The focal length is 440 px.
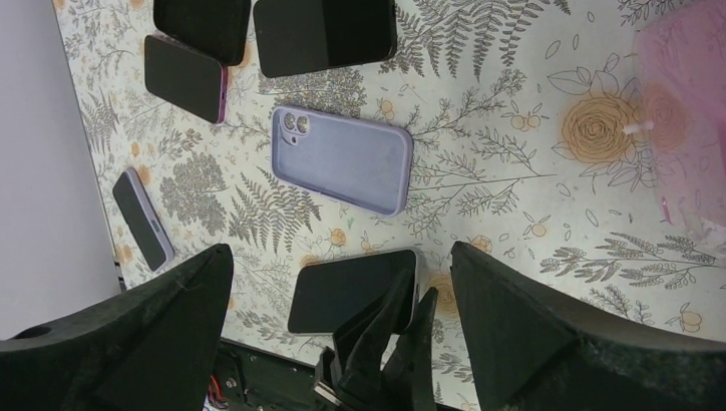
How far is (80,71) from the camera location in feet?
2.126

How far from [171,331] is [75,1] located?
714mm

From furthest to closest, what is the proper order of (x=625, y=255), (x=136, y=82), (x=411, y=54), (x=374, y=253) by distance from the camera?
(x=136, y=82) > (x=374, y=253) > (x=411, y=54) > (x=625, y=255)

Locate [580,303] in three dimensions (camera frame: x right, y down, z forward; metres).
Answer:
(0.046, 0.021, 0.094)

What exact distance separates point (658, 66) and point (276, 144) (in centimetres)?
31.5

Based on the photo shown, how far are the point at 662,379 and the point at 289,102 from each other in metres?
0.395

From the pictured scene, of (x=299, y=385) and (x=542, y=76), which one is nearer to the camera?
(x=542, y=76)

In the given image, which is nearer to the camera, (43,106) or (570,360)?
(570,360)

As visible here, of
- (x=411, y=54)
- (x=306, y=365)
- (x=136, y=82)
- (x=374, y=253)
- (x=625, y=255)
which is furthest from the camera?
(x=136, y=82)

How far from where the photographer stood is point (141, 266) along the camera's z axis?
68.3cm

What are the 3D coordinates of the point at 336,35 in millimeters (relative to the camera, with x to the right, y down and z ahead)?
(-22, -141, 357)

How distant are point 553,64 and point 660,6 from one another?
6.0cm

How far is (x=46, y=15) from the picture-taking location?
72.3 cm

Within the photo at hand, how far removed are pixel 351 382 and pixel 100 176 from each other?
628mm

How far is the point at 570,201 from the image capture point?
0.293 meters

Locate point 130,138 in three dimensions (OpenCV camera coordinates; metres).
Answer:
(-0.334, -0.096, 0.604)

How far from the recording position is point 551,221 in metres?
0.304

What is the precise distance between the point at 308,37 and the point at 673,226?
0.301 m

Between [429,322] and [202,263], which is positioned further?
[429,322]

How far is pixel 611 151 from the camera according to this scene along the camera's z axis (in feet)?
0.895

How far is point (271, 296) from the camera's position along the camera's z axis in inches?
19.84

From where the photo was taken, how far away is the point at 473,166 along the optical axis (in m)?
0.325

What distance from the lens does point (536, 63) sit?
28.3 cm
